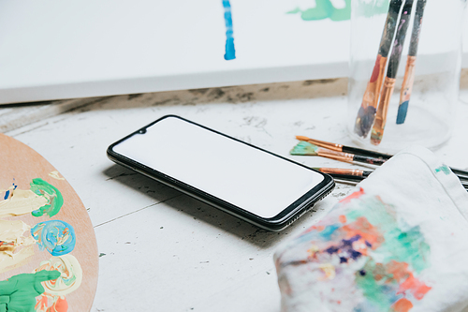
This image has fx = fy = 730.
Which of the surface at (409, 214) and the surface at (447, 68) is the camera farther from?
Answer: the surface at (447, 68)
Which of the surface at (414, 176) and the smartphone @ (223, 171) is the camera farther from?
Answer: the smartphone @ (223, 171)
Which of the surface at (186, 60) and the paintbrush @ (332, 154) is the camera farther from?
Answer: the surface at (186, 60)
How far is the smartphone @ (223, 171) from the paintbrush @ (332, 154), in cm?
Answer: roughly 9.6 cm
The surface at (447, 68) to the surface at (409, 214), how far, in cm?
Answer: roughly 19.7 cm
Based on this photo, what's the distance between the surface at (414, 176) and the surface at (186, 60), in cm?
Answer: roughly 29.8 cm
